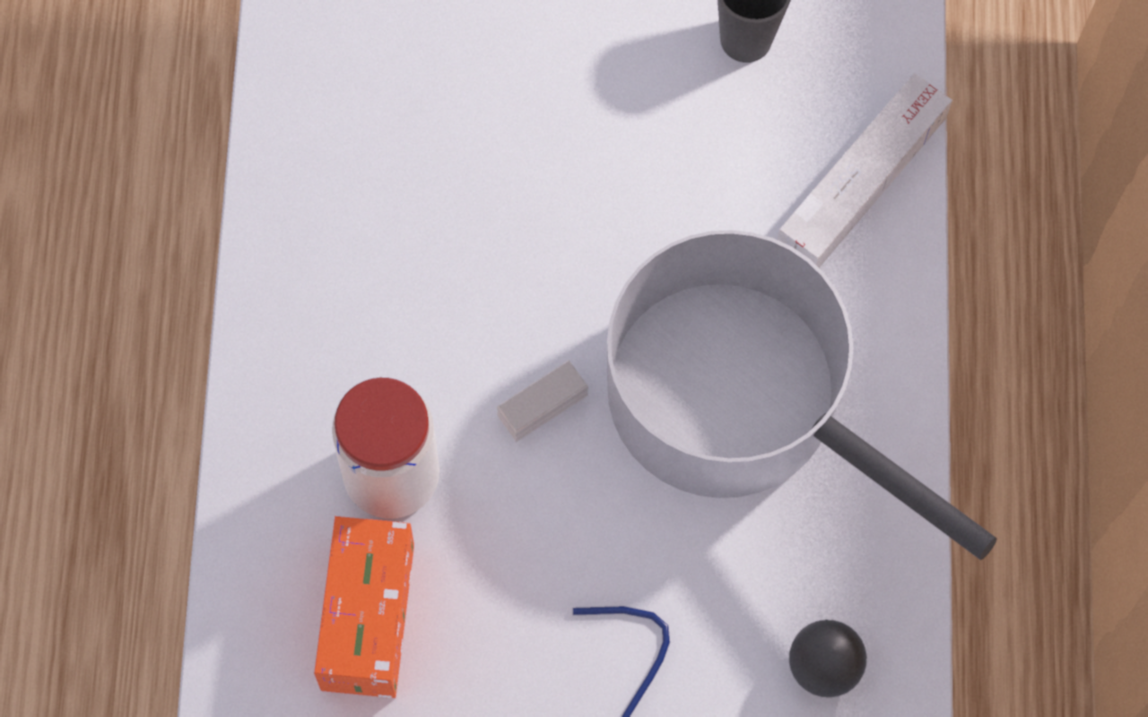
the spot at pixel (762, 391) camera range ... 2.22 m
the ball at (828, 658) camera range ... 2.08 m
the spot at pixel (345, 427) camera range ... 2.05 m
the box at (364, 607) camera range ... 2.08 m
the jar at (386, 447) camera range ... 2.05 m
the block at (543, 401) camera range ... 2.18 m
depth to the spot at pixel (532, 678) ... 2.14 m
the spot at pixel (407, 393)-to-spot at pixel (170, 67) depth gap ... 1.08 m
